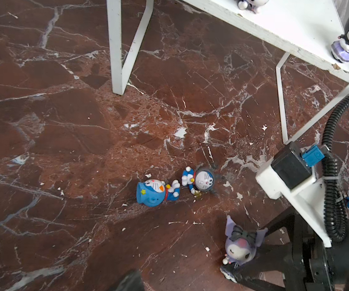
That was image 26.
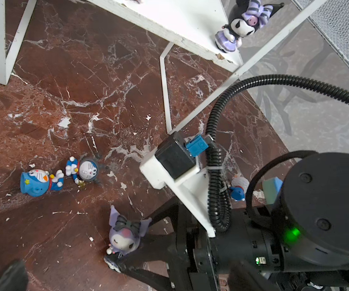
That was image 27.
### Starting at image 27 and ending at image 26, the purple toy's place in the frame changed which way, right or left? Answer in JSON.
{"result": "right"}

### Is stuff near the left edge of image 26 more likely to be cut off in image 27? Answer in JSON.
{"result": "yes"}

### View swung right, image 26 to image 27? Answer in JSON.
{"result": "yes"}

